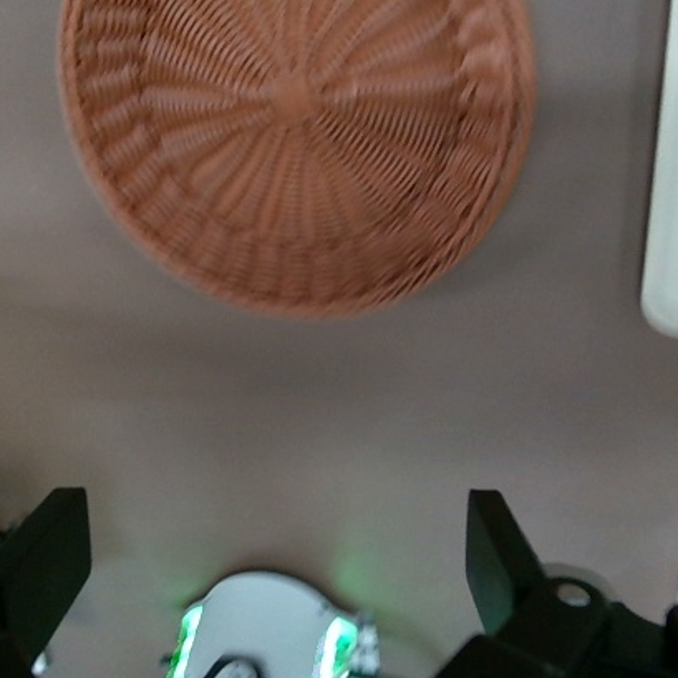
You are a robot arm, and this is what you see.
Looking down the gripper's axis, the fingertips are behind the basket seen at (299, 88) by 28.9 centimetres.
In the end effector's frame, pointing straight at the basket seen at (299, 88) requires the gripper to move up.
